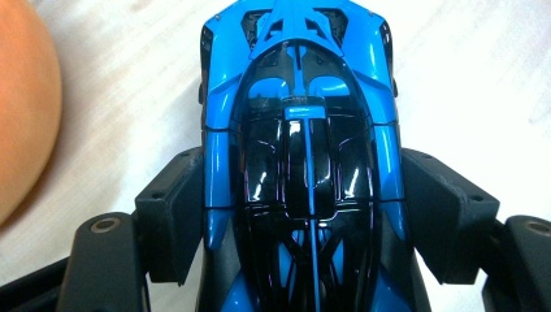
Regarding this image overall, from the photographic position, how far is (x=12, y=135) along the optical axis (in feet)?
0.42

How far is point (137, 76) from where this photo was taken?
16.9cm

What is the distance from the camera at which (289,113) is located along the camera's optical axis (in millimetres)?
80

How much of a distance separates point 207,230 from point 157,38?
0.471ft

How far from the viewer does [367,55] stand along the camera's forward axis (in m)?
0.09

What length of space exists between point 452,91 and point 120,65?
0.20 m

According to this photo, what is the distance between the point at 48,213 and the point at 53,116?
0.05 m

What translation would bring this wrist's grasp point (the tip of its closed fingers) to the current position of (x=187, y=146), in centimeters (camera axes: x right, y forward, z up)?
(-5.9, 4.5, 1.3)

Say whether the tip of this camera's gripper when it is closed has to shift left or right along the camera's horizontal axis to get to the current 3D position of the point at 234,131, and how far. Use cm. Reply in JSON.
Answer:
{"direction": "left", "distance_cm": 2.2}

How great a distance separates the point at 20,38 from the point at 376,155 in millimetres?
165

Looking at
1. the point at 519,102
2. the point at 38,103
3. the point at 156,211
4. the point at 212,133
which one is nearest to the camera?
the point at 156,211

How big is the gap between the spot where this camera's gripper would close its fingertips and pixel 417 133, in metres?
0.08

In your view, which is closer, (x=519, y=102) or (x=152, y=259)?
(x=152, y=259)

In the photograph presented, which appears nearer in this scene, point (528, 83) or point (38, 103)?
point (38, 103)

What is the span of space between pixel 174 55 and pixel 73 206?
103 mm

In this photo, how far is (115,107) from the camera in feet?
0.54

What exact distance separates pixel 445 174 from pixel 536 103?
13.4 cm

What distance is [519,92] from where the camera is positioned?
0.521 ft

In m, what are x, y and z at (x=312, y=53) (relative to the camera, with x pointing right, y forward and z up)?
(0.011, 0.087, 0.032)

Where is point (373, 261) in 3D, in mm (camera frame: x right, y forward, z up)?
(26, 76, -29)

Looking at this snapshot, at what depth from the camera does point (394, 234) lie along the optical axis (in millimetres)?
79

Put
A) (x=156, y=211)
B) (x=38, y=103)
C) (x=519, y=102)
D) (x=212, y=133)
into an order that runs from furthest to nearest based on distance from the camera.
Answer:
(x=519, y=102) > (x=38, y=103) > (x=212, y=133) > (x=156, y=211)

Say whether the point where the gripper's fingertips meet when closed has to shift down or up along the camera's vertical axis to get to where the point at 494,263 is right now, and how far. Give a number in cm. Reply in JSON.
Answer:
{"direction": "down", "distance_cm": 1.7}

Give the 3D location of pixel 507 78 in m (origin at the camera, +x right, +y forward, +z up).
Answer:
(0.133, 0.161, 0.045)

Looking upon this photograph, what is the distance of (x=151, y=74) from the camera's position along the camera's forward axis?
0.555 ft

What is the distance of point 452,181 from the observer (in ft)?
0.24
